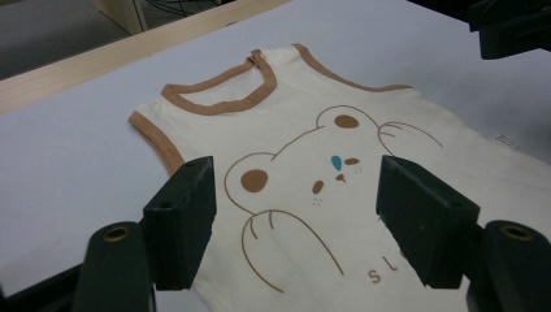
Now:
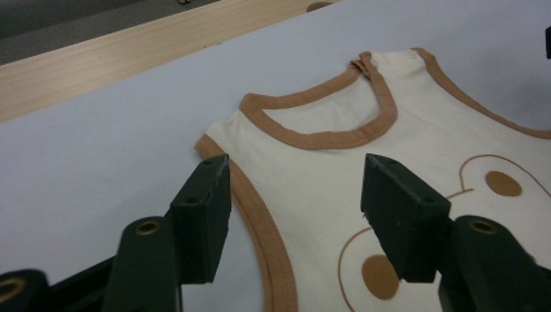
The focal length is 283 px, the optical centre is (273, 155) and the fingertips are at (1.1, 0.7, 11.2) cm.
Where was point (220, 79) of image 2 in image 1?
[148, 78]
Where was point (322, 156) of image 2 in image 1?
[220, 118]
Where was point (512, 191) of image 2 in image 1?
[352, 125]
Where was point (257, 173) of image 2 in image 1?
[172, 131]
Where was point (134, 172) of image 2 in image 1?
[84, 140]
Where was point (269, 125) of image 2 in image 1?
[183, 103]
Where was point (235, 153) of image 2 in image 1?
[156, 120]
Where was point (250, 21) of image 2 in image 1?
[176, 40]
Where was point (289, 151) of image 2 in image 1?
[196, 117]
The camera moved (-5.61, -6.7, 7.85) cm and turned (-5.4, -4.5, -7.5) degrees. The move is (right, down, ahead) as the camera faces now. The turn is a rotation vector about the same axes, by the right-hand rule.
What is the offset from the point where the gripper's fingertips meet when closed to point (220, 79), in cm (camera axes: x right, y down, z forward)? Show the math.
Match in image 1: (148, 78)
Lens distortion: small
With the camera's turn undone = (148, 78) rotated by (5.4, 4.5, 7.5) degrees = (183, 37)
Shift in y = 37 - 79 = -42 px
Pixels from centre = 37 - 155 = -118 px
Depth = (focal length × move down - pixels from centre × move ahead) / shift = (283 × (-6.7) - (-118) × 7.85) / (-42) = (-1896.1 - (-926.3)) / (-42) = -969.8 / (-42) = 23.1 cm
Right of the camera = (x - centre x) × depth / focal length = (220 - 273) × 23.1 / 283 = -4.3 cm
Down from the camera = (y - centre y) × depth / focal length = (79 - 155) × 23.1 / 283 = -6.2 cm
Offset = (right, down, depth) - fingertips = (-4.3, -6.2, 23.1) - (1.1, 0.7, 11.2) = (-5.4, -6.9, 11.9) cm
Is that point where the fingertips would close? no
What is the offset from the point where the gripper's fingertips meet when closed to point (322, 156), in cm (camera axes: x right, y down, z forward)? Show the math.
Match in image 1: (220, 118)
Lens distortion: small
With the camera's turn undone = (220, 118) rotated by (5.4, 4.5, 7.5) degrees = (249, 86)
Shift in x = 249 - 322 = -73 px
Pixels from centre = 249 - 273 = -24 px
Depth = (focal length × move right - pixels from centre × move ahead) / shift = (283 × (-5.61) - (-24) × 7.85) / (-73) = (-1587.63 - (-188.4)) / (-73) = -1399.23 / (-73) = 19.2 cm
Right of the camera = (x - centre x) × depth / focal length = (322 - 273) × 19.2 / 283 = 3.3 cm
Down from the camera = (y - centre y) × depth / focal length = (156 - 155) × 19.2 / 283 = 0.1 cm
Offset = (right, down, depth) - fingertips = (3.3, 0.1, 19.2) - (1.1, 0.7, 11.2) = (2.2, -0.6, 8.0) cm
Is that point where the fingertips would close? no
